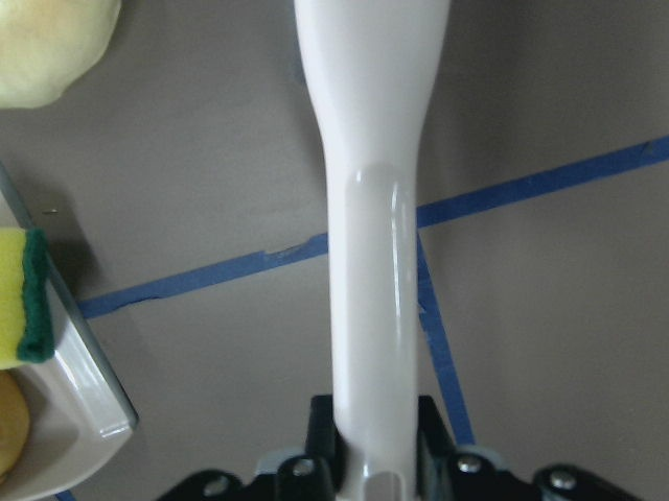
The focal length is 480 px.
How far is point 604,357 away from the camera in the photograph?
0.232 metres

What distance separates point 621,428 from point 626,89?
0.565 feet

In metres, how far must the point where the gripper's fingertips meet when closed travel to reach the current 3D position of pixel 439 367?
0.089

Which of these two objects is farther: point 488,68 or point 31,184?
point 31,184

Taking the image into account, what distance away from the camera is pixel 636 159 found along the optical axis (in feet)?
0.636

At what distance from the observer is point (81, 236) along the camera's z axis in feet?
0.718

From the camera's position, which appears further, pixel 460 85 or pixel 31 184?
pixel 31 184

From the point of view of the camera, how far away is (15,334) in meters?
0.191

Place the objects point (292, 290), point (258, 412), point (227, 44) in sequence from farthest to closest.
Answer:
point (258, 412) > point (292, 290) > point (227, 44)

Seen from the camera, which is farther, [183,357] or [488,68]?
[183,357]

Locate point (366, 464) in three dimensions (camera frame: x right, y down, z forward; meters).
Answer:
(0.007, 0.061, 0.134)

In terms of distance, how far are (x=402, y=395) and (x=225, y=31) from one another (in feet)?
0.463

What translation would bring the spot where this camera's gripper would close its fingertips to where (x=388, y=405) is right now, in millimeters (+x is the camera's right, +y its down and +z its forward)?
(2, -16, -26)

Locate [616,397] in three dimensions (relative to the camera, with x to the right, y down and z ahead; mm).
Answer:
(138, 75, 241)

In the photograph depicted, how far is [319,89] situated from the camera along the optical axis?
5.19 inches

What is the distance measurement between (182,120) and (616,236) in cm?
18.7

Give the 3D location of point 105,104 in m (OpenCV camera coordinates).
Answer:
(-0.093, -0.056, 0.190)

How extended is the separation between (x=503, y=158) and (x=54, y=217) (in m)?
0.195

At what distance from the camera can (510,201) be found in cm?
20.4

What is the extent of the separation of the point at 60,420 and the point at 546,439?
264 mm

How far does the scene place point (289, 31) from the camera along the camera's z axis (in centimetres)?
17.7

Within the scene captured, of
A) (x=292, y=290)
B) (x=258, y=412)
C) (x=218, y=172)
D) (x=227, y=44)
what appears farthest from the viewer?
(x=258, y=412)

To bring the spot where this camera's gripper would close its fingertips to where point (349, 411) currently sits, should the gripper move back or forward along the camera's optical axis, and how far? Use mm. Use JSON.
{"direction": "back", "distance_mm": 24}

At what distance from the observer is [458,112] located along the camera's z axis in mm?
188

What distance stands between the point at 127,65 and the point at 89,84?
0.018 meters

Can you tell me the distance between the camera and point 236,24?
176 millimetres

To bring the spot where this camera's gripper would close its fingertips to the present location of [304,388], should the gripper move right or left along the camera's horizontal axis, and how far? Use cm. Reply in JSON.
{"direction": "left", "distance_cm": 2.9}
